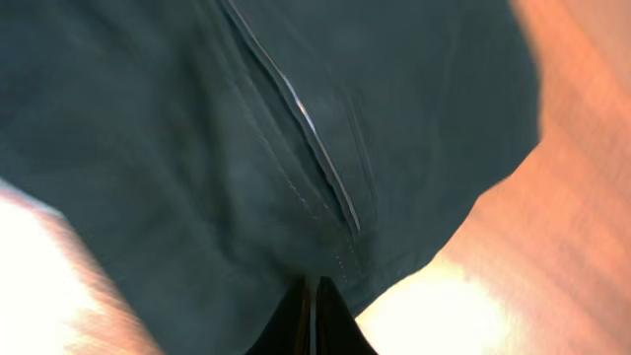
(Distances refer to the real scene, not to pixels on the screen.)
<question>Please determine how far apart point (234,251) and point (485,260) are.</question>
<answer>Approximately 245 mm.</answer>
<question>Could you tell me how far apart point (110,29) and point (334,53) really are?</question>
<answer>Roughly 153 mm in a straight line.</answer>
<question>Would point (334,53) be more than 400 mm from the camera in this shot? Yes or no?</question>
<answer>No.</answer>
